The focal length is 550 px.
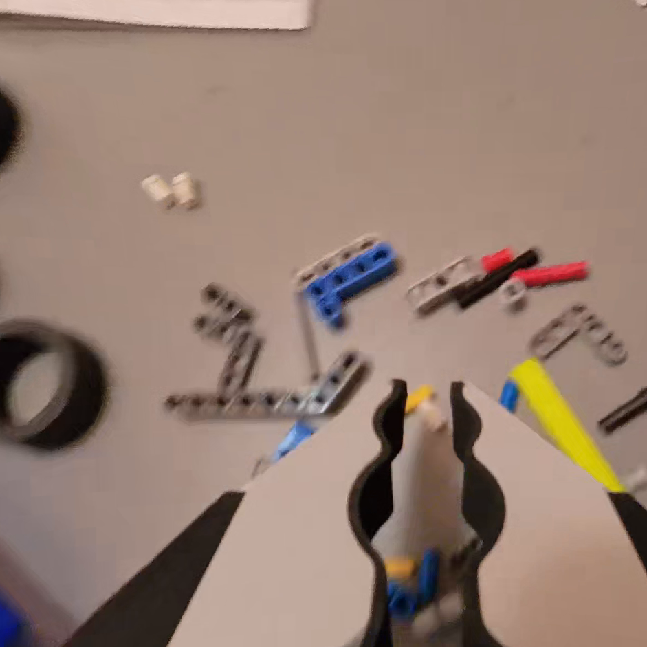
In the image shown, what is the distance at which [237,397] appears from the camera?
0.600 feet

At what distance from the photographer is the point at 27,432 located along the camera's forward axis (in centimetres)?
19.0

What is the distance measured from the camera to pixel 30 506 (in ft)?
0.650

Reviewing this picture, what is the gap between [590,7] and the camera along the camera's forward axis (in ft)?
0.676

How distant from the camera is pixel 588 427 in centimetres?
15.6

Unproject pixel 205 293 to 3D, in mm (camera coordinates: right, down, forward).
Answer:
(-36, -6, 199)

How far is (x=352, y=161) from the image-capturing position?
210 millimetres

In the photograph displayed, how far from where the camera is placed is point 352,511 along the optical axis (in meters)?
0.088

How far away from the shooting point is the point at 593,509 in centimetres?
8.1

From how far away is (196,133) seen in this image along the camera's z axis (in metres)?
0.231
